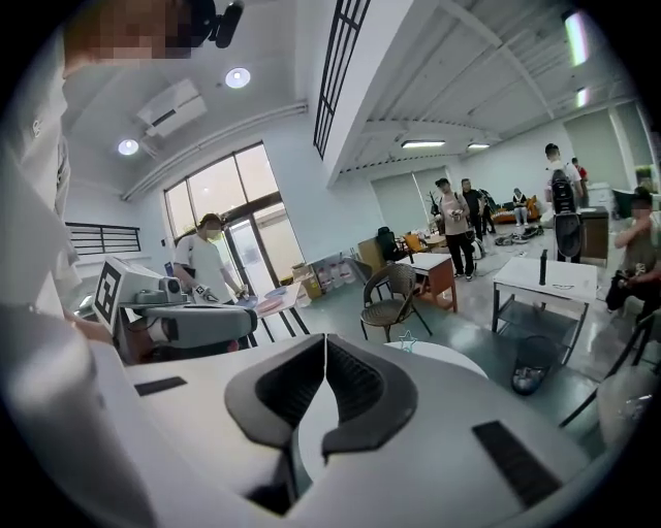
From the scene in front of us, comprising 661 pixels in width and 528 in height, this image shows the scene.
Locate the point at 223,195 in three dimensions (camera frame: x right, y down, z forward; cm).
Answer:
(-289.7, -177.4, 364.0)

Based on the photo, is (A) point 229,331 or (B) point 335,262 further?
(B) point 335,262

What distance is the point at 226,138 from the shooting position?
297.5 centimetres

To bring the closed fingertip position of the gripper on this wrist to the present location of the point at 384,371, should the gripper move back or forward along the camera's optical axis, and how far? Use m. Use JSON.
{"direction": "back", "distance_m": 0.038}

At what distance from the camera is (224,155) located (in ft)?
11.29

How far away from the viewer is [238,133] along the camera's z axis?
3012mm

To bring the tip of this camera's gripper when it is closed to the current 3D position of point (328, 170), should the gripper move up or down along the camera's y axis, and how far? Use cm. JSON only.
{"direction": "up", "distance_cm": 205.1}

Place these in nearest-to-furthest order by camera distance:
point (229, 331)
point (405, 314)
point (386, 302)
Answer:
point (229, 331) → point (405, 314) → point (386, 302)

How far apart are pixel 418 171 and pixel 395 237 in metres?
2.50

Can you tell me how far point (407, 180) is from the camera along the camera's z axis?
13.994ft

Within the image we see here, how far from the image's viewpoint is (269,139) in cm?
349.8

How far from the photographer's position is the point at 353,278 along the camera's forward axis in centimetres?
369.3

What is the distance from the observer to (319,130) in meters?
2.94

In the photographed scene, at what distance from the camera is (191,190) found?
3418 mm

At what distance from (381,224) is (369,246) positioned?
76.1 cm

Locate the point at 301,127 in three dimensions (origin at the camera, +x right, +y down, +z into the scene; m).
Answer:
(-0.769, -3.711, 3.545)

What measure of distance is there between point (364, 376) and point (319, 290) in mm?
3376

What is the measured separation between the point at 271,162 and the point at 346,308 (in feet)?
13.20

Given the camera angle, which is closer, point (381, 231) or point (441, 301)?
point (441, 301)

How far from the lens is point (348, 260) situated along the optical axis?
188.7 cm

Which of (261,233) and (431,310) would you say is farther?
(261,233)

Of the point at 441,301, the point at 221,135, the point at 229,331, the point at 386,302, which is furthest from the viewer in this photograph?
the point at 221,135

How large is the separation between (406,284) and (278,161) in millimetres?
4203

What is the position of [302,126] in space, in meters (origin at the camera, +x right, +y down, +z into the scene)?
(-0.741, -3.747, 3.542)

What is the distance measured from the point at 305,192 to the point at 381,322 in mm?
3648

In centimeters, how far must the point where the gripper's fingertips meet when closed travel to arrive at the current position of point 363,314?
133.7

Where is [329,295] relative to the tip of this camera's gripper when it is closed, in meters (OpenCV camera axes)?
(0.037, 0.721, 3.171)
